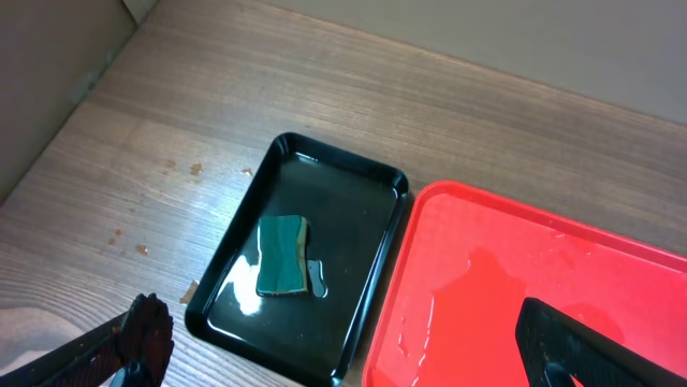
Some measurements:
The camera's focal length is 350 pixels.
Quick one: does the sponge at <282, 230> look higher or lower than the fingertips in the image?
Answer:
In the image, the sponge at <282, 230> appears higher than the fingertips.
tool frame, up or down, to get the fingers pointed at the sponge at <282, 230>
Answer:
Move the gripper down.
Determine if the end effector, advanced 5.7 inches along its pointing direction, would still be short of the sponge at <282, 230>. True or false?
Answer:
True.
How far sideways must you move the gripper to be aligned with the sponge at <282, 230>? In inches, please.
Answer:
For the sponge at <282, 230>: 2.9 inches left.
